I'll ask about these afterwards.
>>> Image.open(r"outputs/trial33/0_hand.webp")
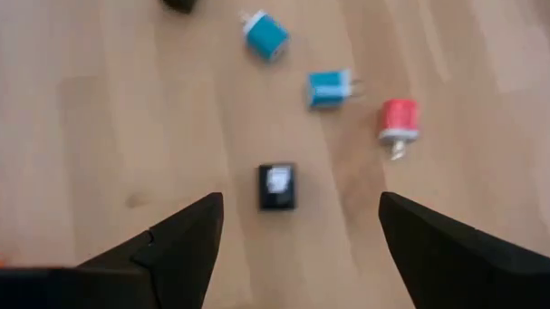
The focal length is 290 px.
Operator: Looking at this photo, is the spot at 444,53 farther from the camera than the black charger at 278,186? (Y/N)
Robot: Y
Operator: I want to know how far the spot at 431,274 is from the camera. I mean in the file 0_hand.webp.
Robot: around 76 mm
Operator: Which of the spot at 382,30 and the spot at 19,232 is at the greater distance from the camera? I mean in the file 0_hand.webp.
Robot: the spot at 382,30
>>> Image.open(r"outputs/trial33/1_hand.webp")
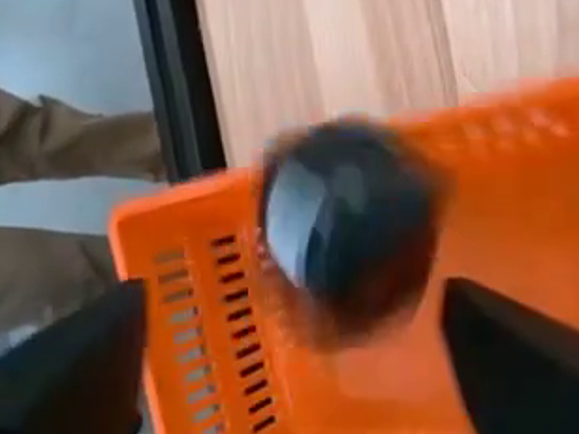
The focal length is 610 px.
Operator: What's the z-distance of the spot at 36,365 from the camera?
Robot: around 70 mm
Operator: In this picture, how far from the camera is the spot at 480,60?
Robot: around 178 mm
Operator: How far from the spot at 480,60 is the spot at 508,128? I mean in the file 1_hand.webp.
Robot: around 45 mm
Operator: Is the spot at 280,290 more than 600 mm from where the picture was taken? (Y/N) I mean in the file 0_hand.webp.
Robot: N
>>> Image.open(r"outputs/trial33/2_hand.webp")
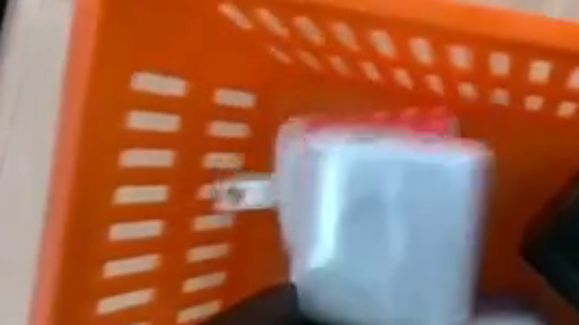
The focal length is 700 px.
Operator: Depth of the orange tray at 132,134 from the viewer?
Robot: around 132 mm
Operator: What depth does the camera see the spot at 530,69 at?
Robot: around 113 mm
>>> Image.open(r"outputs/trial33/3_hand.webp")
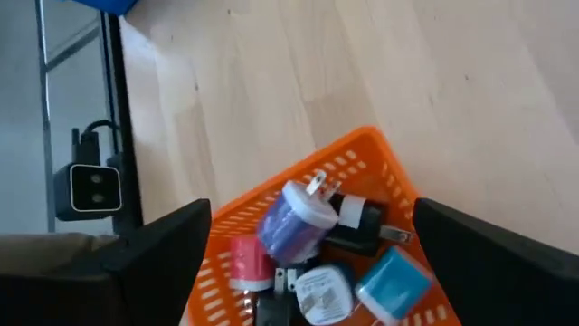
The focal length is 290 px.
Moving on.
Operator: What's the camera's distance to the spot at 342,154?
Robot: around 158 mm
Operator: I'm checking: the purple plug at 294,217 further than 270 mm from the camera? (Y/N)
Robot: N
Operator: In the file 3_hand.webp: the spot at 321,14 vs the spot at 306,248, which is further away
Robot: the spot at 321,14
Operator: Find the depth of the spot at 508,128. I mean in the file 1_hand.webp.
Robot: around 142 mm
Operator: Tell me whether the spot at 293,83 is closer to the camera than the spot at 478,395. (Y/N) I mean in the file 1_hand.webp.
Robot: N
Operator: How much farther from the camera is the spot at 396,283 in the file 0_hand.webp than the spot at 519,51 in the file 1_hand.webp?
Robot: 83 mm
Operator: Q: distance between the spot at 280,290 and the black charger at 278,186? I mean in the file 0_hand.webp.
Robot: around 92 mm
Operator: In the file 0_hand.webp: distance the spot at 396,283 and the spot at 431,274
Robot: around 207 mm
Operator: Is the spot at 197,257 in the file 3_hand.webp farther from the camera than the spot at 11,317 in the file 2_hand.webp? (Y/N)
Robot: N
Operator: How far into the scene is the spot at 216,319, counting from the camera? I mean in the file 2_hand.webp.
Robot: around 93 mm
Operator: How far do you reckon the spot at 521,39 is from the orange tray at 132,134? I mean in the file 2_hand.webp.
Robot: around 70 mm
